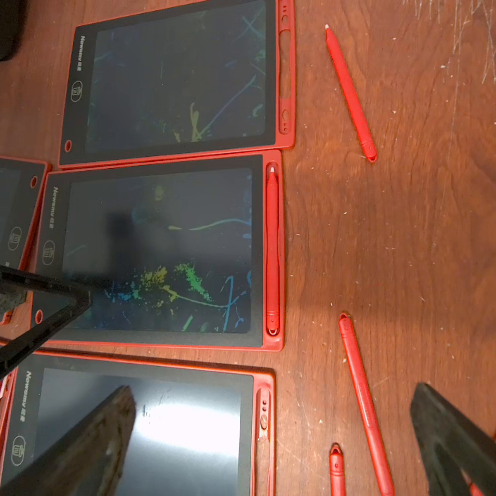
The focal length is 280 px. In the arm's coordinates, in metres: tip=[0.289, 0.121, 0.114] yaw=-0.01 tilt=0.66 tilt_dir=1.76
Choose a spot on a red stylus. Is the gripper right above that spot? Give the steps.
Red stylus: at (347, 85)
Going straight down, the gripper lands at: (301, 350)
Offset right in the picture ≈ 0.038 m
Offset up in the picture ≈ 0.187 m
Picture right, in the arm's axes = (cos(yaw), sin(yaw)) = (cos(-0.01), sin(-0.01)) = (1.000, -0.010)
Picture up, in the arm's axes = (-sin(yaw), cos(yaw)) = (0.010, 1.000)
Move = offset right × picture right + offset up × picture up = 0.038 × (1.000, -0.010) + 0.187 × (0.010, 1.000) = (0.040, 0.187) m
New position = tip + move = (0.289, 0.121) + (0.040, 0.187) = (0.329, 0.308) m
Length of the move = √(0.040² + 0.187²) = 0.191 m
Lined up (within 0.02 m)? 0.191 ≥ 0.02, so no
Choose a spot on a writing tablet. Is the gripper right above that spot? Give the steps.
Writing tablet: at (203, 410)
Going straight down, the gripper lands at: (301, 350)
Offset right in the picture ≈ -0.071 m
Offset up in the picture ≈ -0.040 m
Picture right, in the arm's axes = (cos(yaw), sin(yaw)) = (cos(-0.01), sin(-0.01)) = (1.000, -0.010)
Picture up, in the arm's axes = (-sin(yaw), cos(yaw)) = (0.010, 1.000)
Move = offset right × picture right + offset up × picture up = -0.071 × (1.000, -0.010) + (-0.040) × (0.010, 1.000) = (-0.071, -0.039) m
New position = tip + move = (0.289, 0.121) + (-0.071, -0.039) = (0.218, 0.082) m
Length of the move = √((-0.071)² + (-0.039)²) = 0.081 m
Lined up (within 0.02 m)? 0.081 ≥ 0.02, so no
